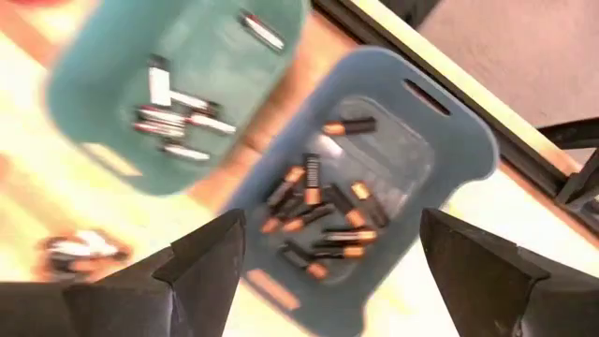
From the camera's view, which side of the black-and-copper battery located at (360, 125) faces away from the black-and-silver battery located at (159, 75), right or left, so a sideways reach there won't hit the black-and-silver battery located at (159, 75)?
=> right
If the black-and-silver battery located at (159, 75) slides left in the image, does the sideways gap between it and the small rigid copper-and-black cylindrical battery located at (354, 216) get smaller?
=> no
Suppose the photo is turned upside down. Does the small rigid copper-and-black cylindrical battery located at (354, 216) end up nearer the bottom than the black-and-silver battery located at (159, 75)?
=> no
